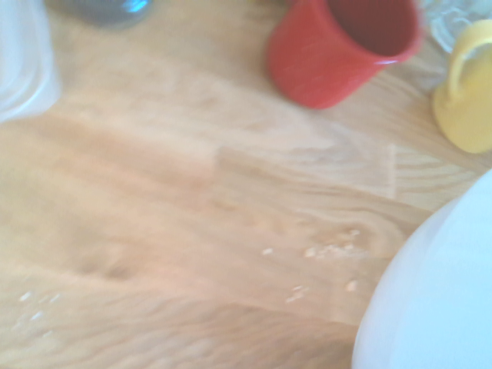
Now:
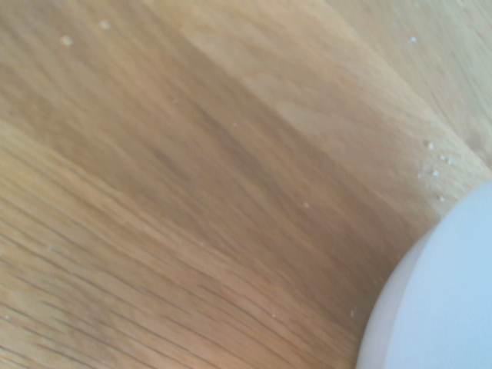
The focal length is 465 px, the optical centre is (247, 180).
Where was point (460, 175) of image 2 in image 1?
[70, 305]
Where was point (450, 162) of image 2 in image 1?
[54, 299]
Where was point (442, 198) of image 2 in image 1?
[46, 334]
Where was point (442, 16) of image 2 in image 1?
[23, 183]
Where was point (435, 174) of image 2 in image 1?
[34, 318]
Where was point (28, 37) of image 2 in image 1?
out of view
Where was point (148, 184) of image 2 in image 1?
out of view
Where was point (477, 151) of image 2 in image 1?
[89, 276]
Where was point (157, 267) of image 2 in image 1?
out of view
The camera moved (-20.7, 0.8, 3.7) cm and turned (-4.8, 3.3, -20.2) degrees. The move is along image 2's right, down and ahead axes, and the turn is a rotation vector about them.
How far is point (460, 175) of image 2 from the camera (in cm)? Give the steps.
Match in image 1: (70, 305)
Lens distortion: small
With the camera's turn undone = (70, 305) rotated by (4.8, -3.3, 20.2) degrees = (15, 194)
Shift in x = 15 − 460 = -445 px
Pixels from centre = 15 − 247 = -232 px
Depth = (focal length × move right − pixels from centre × move ahead) ÷ shift = (465 × (-20.7) − (-232) × 3.7) ÷ (-445) = (-9625.5 − (-858.4)) ÷ (-445) = -8767.1 ÷ (-445) = 19.7 cm
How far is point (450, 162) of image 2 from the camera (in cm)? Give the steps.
Match in image 1: (54, 299)
Lens distortion: small
With the camera's turn undone = (54, 299) rotated by (4.8, -3.3, 20.2) degrees = (2, 182)
Shift in x = 2 − 450 = -448 px
Pixels from centre = 2 − 247 = -245 px
Depth = (focal length × move right − pixels from centre × move ahead) ÷ shift = (465 × (-20.7) − (-245) × 3.7) ÷ (-448) = (-9625.5 − (-906.5)) ÷ (-448) = -8719 ÷ (-448) = 19.5 cm
